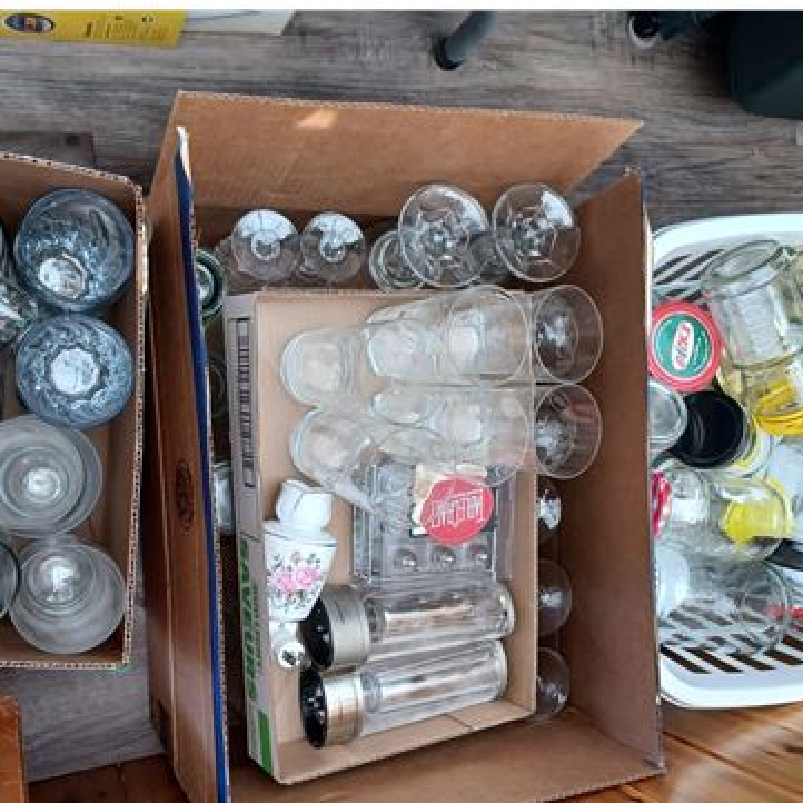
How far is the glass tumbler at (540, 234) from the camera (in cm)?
108.9
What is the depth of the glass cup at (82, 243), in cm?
91.0
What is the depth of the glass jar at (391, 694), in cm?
109.1
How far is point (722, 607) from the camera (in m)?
1.276
